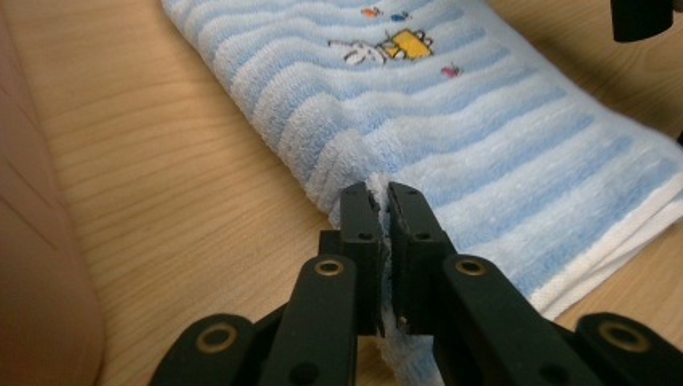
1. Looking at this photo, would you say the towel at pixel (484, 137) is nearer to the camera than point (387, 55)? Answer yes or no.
Yes.
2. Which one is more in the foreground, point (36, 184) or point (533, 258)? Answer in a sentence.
The nearer one is point (36, 184).
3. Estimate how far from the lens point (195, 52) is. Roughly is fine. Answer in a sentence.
Point (195, 52) sits about 18 centimeters away.
